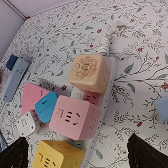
Query: vertical gripper-frame offset to the cream cube seen at 88,73, in centimeters?
Result: Up: 2.2 cm.
Query: What's the distance to the yellow cube seen at 60,155 from the camera position, in centimeters?
Result: Approx. 14.8 cm.
Query: Tell me the horizontal and vertical moves to align the end effector with the yellow cube seen at 60,155. Report lengths in centimeters.
Result: Left: 2.5 cm, down: 7.0 cm.
Query: How much more forward travel do the fingers need to be level with the white strip seen at 107,99, in centimeters?
Result: Approx. 13.3 cm.
Query: Camera view: the white strip seen at 107,99 left or right of the gripper?
Result: Right.
Query: Estimate how far the cream cube seen at 88,73 sits to the left or right of the gripper tips. Report lengths in centimeters.
Result: Right: 1.7 cm.
Query: Please report the distance between the fingertips and the pink cube seen at 74,117. Report lengths in centimeters.
Result: Approx. 7.6 cm.
Query: Determine if the end effector, advanced 8 cm along its pointing direction, would still be short of the cream cube seen at 88,73. Answer yes or no.
Result: Yes.
